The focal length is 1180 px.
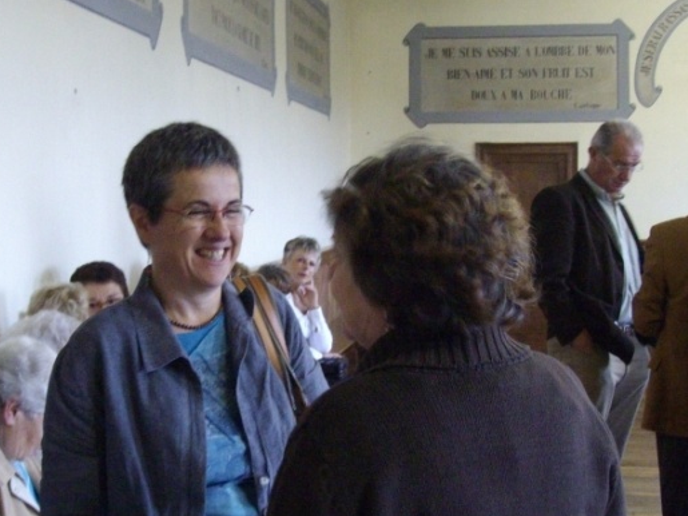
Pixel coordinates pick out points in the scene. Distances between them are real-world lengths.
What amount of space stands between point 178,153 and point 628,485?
17.8 ft

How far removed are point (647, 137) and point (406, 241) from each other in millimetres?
9813

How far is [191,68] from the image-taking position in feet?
17.0

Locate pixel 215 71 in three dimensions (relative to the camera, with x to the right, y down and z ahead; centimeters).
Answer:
(-62, -90, 563)

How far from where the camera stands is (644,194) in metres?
10.7

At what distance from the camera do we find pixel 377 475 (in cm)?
117

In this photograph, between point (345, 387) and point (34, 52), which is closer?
point (345, 387)

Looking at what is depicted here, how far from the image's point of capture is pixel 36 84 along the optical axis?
3447 millimetres

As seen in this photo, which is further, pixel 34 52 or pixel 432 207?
pixel 34 52

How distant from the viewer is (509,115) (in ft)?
35.3

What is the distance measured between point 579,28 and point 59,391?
31.6 feet

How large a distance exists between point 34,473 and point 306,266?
3695mm

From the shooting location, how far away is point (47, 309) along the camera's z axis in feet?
10.2

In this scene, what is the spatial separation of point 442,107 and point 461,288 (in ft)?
31.7

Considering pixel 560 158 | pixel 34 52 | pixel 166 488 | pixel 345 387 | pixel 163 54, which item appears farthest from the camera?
pixel 560 158

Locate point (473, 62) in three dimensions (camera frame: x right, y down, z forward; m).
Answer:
(1.18, -1.78, 10.78)

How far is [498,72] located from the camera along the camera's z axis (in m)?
10.8

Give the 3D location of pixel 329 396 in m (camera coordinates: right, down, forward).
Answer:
(-0.02, 0.14, 1.22)

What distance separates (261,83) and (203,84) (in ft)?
4.60

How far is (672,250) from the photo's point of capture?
12.9ft

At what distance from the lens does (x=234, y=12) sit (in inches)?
239

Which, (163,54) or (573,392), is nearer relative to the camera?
(573,392)

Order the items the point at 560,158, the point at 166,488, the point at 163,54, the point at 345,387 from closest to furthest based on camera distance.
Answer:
the point at 345,387 → the point at 166,488 → the point at 163,54 → the point at 560,158
